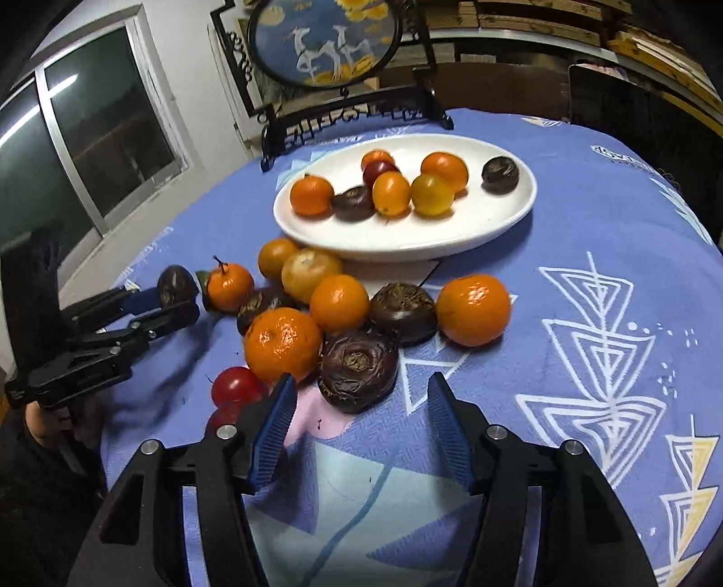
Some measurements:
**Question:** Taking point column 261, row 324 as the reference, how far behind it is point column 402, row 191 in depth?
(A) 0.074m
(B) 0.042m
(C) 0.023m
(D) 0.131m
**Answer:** A

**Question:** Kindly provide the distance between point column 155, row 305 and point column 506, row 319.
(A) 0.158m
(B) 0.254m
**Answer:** B

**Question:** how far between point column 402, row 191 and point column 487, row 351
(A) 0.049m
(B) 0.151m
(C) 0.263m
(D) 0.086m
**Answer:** B

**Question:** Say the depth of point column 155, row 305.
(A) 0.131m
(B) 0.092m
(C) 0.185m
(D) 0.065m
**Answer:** C

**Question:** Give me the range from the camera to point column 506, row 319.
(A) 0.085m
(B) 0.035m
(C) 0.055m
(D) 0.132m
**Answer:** D

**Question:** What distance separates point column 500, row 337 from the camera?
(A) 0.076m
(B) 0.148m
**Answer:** B

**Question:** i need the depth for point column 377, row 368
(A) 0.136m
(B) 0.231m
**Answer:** A

